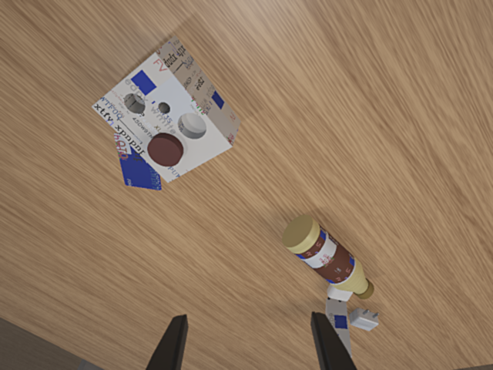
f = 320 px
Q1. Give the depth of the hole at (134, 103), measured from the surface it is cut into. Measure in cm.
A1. ~2 centimetres

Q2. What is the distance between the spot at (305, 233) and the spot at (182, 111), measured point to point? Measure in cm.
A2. ~22 centimetres

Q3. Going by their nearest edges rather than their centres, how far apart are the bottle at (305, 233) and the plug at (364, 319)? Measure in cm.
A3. ~8 centimetres

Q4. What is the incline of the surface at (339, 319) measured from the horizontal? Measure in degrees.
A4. ~90°

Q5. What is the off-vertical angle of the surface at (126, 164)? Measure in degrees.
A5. ~90°

